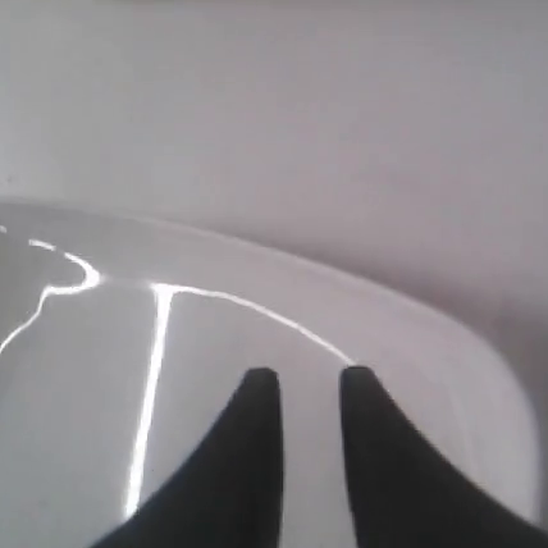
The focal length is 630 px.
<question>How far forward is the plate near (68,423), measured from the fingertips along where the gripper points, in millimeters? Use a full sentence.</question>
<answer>Looking down the gripper's axis, the fingertips are behind the plate near (68,423) by 115 millimeters.</answer>
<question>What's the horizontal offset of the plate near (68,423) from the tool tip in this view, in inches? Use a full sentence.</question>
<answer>The side offset from the fingertips to the plate near (68,423) works out to 3.5 inches left.</answer>
